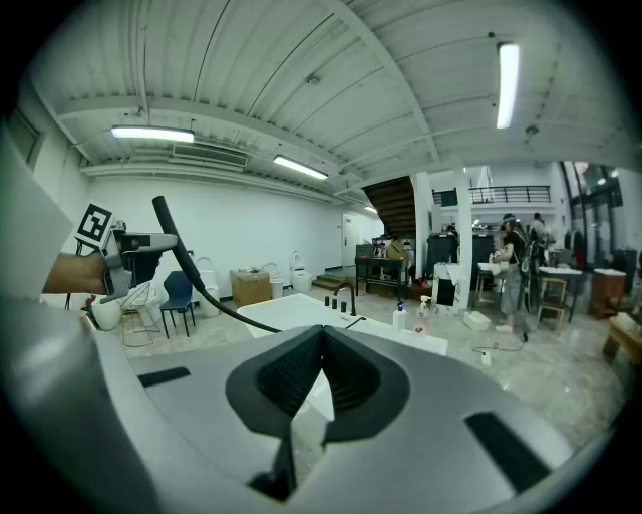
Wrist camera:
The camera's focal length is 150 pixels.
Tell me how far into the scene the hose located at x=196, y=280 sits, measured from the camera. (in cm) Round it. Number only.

23

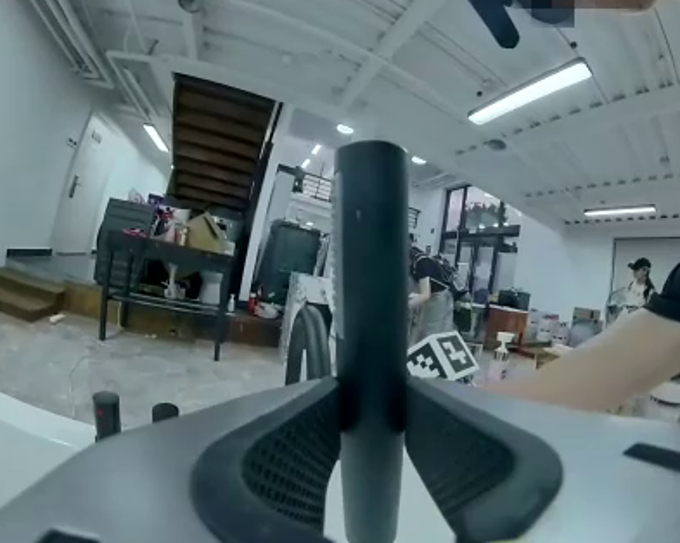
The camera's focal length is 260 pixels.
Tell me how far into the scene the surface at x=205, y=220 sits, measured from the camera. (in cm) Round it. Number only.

224

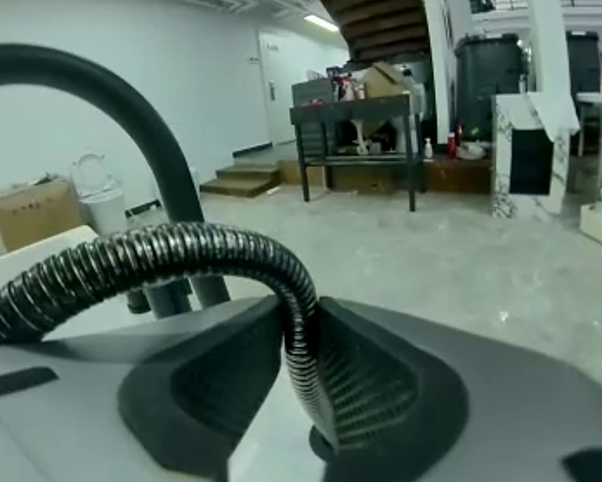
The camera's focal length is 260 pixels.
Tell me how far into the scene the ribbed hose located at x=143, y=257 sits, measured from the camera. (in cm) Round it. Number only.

8

